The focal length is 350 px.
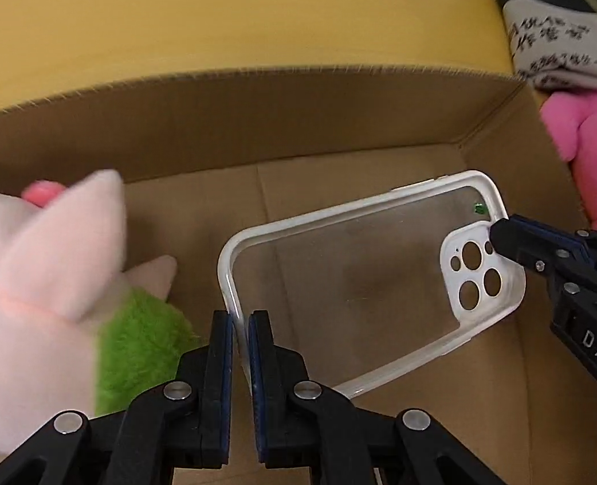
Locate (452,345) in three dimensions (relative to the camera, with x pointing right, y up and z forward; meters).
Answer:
(0.073, -0.047, 0.150)

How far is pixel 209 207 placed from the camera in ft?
0.61

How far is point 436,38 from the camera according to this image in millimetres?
320

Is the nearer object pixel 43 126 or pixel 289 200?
pixel 43 126

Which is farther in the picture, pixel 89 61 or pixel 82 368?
pixel 89 61

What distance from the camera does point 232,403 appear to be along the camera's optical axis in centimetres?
15.8

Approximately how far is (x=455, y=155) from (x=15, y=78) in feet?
1.15

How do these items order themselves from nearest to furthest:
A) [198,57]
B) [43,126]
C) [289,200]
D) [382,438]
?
[382,438], [43,126], [289,200], [198,57]

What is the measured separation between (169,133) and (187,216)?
2.00 inches

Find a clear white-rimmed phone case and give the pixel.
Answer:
(361, 286)

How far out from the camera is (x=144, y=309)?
0.10 m

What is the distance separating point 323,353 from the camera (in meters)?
0.17

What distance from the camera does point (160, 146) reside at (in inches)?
6.03

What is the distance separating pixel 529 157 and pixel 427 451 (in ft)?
0.68

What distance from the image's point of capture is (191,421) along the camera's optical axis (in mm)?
70

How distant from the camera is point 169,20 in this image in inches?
9.31

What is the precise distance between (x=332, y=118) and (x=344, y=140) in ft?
0.09

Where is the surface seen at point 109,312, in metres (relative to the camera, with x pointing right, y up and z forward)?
(-0.053, -0.021, 0.089)
